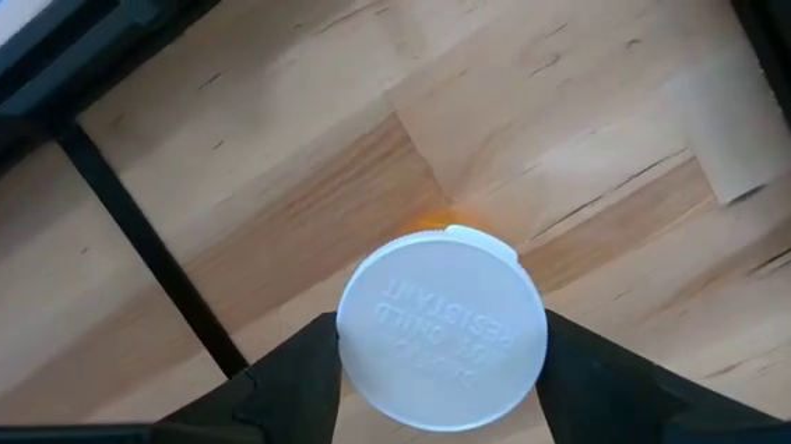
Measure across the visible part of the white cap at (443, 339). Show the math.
Actual span ≈ 4.5 cm
Opposite edges: (413, 233), (469, 428)
Apparent span = sqrt((469 - 413)^2 + (428 - 233)^2) = 203 px
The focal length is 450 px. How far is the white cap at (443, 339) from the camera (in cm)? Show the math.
Distance from the camera = focal length * actual span / apparent span = 450 * 4.5 / 203 = 10.0 cm
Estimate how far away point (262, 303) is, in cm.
17.4
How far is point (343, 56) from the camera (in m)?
0.152
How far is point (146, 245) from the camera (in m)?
0.173
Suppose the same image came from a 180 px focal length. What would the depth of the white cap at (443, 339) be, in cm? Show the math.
Distance from the camera = focal length * actual span / apparent span = 180 * 4.5 / 203 = 4.0 cm
